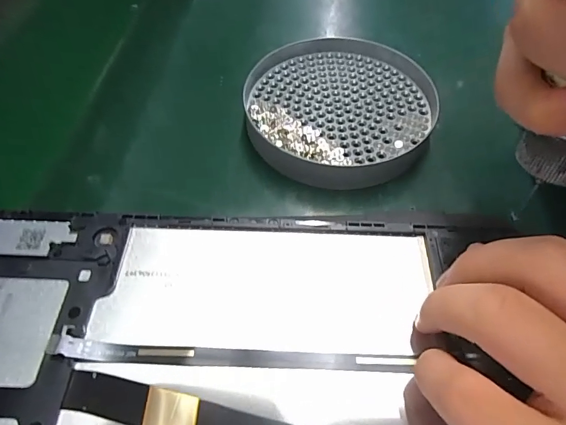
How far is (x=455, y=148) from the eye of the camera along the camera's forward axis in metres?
0.244

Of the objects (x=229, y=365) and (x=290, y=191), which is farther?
(x=290, y=191)

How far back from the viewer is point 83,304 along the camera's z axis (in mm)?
161

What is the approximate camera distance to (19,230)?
0.589 ft

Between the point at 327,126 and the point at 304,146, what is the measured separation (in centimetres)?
2.2

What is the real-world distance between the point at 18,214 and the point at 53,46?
381 mm

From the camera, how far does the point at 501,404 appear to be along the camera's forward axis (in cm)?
10.9

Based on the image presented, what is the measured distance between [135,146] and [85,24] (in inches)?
11.45

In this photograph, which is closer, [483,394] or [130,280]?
[483,394]

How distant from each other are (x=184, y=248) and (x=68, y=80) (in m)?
0.416

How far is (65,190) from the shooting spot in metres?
0.224

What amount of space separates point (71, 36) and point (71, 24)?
1.3 cm

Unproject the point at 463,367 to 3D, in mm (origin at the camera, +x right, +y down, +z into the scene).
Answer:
(53, 45, 120)

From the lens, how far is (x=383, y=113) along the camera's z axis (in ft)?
0.813

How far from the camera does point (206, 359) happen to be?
150 millimetres

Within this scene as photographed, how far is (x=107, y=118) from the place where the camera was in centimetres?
25.5

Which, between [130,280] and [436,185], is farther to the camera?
[436,185]

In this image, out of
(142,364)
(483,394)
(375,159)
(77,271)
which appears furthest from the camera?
(375,159)

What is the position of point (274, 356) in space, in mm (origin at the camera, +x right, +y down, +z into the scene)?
(-3, 54, 152)

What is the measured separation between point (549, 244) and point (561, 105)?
40 millimetres

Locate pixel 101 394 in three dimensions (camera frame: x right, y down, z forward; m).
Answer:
(-0.064, 0.064, 0.143)

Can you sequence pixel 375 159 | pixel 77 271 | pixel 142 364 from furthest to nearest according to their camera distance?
pixel 375 159 → pixel 77 271 → pixel 142 364

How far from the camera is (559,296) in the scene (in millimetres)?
115
